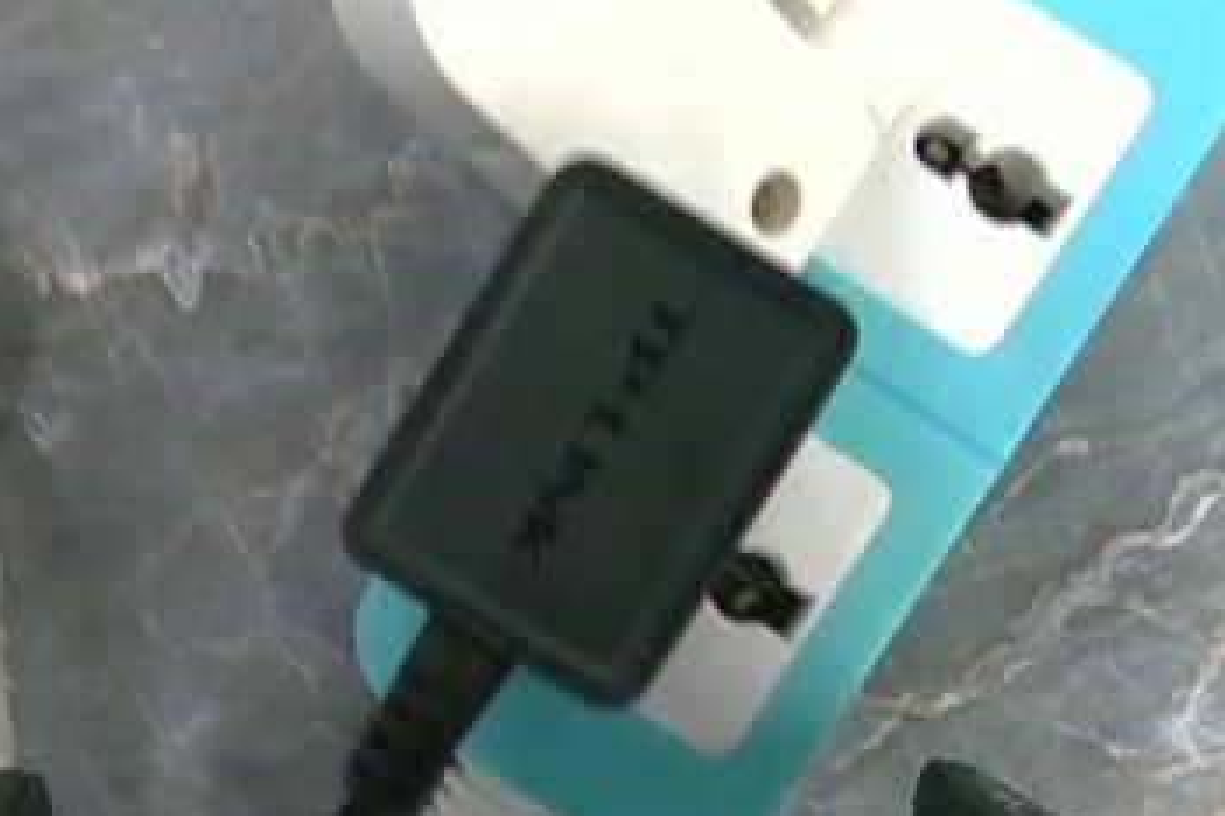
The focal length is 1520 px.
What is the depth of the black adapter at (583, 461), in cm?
11.2
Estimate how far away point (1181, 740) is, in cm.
18.5
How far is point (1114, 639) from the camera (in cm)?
18.5
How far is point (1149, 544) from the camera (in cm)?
18.5
